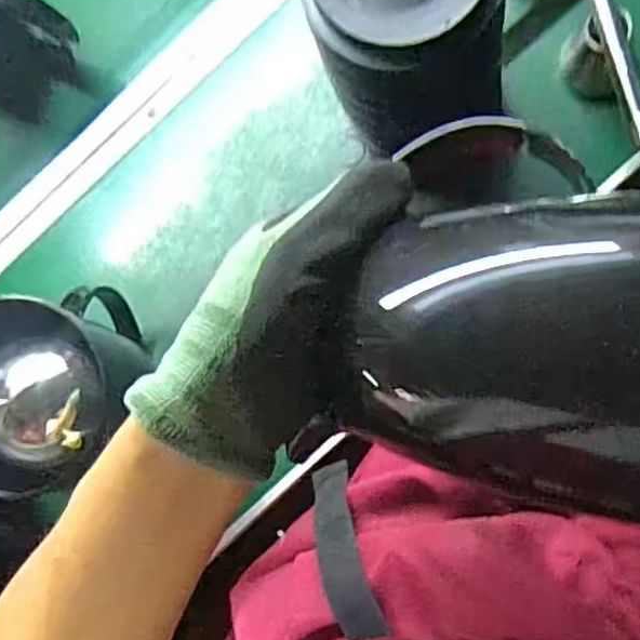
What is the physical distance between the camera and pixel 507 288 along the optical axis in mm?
323

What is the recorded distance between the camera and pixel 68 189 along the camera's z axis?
681 mm

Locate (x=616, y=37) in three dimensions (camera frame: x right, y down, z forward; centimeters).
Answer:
(23.8, -21.8, 55.4)

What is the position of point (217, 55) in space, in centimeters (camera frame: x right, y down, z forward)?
(-9.0, -23.8, 68.7)

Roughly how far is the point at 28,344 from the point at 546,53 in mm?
488

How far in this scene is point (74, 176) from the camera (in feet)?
2.24

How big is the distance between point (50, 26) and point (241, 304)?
19.22 inches

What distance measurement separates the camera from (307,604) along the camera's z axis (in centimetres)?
45.4

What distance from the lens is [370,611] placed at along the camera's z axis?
0.43 metres

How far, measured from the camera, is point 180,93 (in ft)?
2.25

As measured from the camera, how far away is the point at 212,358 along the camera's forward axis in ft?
0.86

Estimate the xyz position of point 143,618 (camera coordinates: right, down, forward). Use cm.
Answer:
(-7.8, 13.5, 29.7)

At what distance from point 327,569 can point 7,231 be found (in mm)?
442

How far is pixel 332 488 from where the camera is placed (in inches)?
21.38

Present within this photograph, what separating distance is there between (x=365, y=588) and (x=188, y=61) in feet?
1.66

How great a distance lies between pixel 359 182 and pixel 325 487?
12.95 inches

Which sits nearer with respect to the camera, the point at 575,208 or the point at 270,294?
the point at 270,294

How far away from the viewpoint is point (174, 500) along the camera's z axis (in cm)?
28.4
